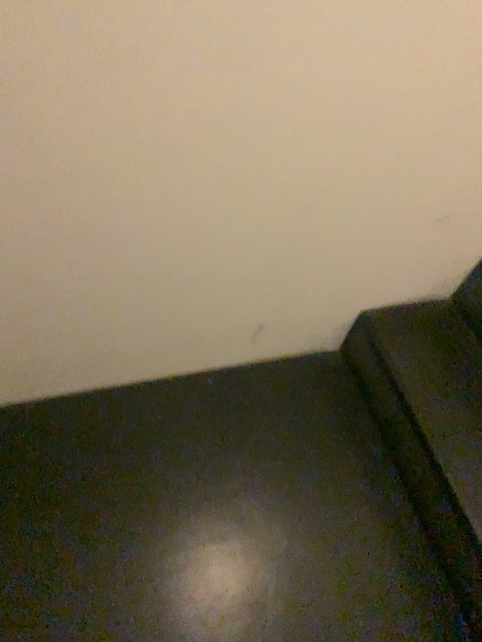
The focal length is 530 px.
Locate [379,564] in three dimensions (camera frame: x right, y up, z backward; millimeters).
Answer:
(302, -543, -1144)

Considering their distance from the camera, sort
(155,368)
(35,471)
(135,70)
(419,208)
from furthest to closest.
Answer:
(155,368) > (35,471) > (419,208) > (135,70)

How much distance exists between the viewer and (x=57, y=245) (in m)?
0.87

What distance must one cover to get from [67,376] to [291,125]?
75 centimetres

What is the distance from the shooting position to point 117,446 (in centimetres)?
121

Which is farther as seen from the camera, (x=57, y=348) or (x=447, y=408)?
(x=447, y=408)

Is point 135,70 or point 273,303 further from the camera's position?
point 273,303

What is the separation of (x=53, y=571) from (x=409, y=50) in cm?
111

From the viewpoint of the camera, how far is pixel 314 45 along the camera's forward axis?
2.30ft

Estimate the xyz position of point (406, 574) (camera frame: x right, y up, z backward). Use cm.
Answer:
(36, -56, -114)

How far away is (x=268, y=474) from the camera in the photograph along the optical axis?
4.03 ft

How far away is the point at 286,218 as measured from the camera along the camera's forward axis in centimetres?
97

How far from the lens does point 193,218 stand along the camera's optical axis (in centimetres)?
90

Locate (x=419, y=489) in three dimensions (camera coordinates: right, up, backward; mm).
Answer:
(399, -390, -1175)

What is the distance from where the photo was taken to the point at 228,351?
4.30 ft

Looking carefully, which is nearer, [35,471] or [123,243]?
[123,243]

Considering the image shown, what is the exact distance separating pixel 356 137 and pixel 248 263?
32cm

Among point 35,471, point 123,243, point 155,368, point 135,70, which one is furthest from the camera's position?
point 155,368

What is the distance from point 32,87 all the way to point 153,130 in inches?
6.4

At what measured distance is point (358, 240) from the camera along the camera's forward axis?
1.09m

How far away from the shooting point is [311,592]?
110 centimetres

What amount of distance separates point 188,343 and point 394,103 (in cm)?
68

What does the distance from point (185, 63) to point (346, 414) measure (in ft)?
3.17
